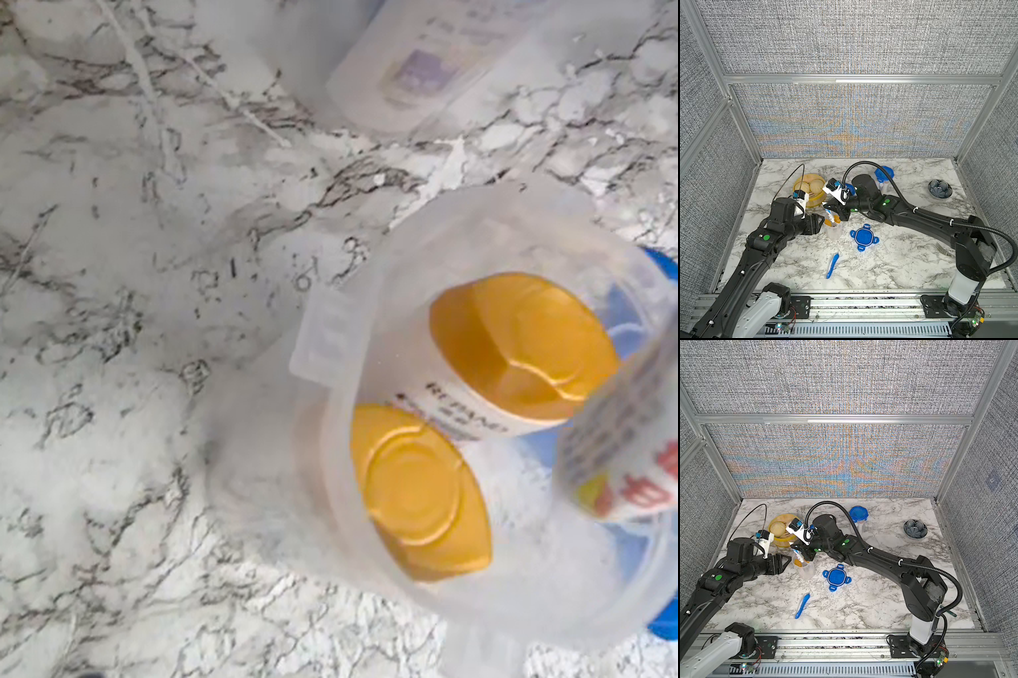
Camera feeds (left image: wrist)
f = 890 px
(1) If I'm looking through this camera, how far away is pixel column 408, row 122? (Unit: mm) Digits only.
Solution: 302
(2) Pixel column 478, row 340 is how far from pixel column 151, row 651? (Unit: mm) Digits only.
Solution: 149
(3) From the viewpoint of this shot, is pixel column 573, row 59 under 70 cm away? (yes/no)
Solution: Yes
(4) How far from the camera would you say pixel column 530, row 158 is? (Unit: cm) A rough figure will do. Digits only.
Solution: 33
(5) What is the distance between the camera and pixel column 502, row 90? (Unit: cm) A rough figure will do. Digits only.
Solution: 33
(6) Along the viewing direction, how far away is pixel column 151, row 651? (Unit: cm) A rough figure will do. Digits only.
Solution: 26
